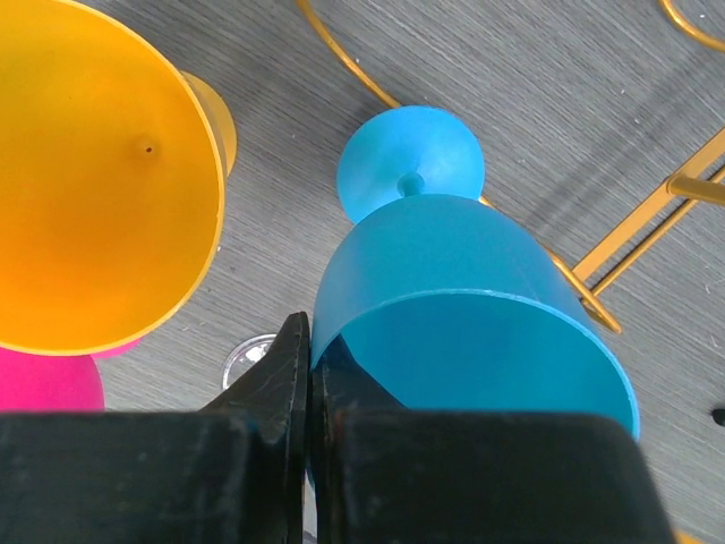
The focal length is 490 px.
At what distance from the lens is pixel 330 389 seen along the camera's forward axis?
88 millimetres

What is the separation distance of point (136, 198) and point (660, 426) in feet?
1.406

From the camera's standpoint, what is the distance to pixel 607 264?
13.61 inches

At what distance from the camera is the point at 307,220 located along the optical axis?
291mm

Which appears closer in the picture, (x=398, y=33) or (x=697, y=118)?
(x=398, y=33)

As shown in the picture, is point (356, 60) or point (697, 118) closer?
point (356, 60)

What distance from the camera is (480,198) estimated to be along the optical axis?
0.995ft

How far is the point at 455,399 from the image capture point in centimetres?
15.5

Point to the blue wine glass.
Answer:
[455, 283]

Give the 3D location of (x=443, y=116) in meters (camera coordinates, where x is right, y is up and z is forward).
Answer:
(0.038, 0.075, 0.240)

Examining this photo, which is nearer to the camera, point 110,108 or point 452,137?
point 110,108

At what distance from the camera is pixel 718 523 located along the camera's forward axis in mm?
471

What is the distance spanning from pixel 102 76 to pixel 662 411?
447mm

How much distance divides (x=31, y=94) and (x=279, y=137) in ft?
0.463

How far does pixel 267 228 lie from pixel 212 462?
10.36 inches

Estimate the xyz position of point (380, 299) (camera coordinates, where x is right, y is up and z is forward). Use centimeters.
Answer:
(0.3, -0.6, 10.2)

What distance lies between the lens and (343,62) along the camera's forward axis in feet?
0.865

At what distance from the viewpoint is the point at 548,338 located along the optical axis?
0.463 ft
